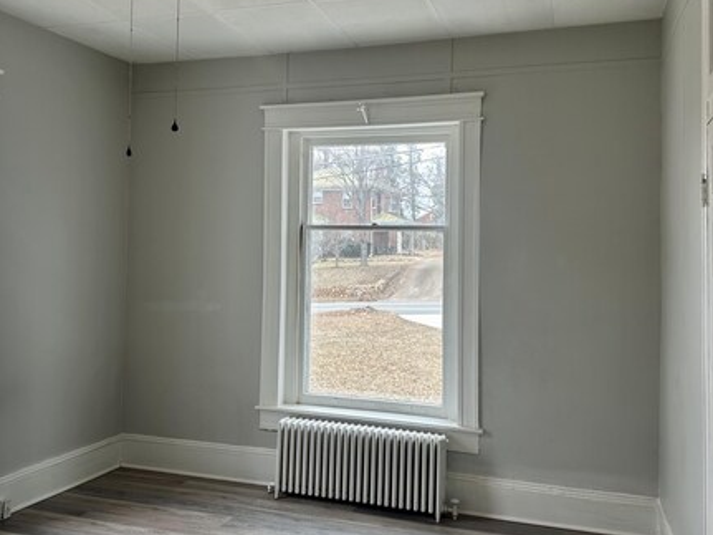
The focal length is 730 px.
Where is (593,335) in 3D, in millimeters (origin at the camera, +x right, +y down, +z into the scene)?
(1278, 362, 4052)

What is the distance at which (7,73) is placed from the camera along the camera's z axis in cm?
378

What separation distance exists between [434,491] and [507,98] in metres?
2.24

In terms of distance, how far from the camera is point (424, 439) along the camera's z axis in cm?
418

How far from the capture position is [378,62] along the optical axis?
14.4 ft

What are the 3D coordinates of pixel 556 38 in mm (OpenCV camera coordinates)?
(1120, -1283, 4068)

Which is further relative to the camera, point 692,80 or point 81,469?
point 81,469

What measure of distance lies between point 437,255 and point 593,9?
1.61m

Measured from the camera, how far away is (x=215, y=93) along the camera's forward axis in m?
4.69

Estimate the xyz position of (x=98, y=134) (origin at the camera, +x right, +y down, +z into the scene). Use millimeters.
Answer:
(-1661, -851, 4543)

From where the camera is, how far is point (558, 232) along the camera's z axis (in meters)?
4.09

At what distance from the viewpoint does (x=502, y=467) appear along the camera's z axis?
422 centimetres

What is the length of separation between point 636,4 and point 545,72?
0.59m

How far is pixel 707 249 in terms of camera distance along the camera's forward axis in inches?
105

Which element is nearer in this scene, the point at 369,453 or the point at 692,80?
the point at 692,80

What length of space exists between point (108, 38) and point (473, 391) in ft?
9.85

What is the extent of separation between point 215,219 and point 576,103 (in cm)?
232

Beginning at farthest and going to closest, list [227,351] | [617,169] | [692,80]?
[227,351], [617,169], [692,80]

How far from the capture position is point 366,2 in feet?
11.8

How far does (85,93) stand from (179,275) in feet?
4.30

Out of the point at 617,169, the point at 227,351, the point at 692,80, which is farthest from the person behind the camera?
the point at 227,351

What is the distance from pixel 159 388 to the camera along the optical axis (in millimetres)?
4852

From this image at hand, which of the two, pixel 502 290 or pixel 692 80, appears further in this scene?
pixel 502 290
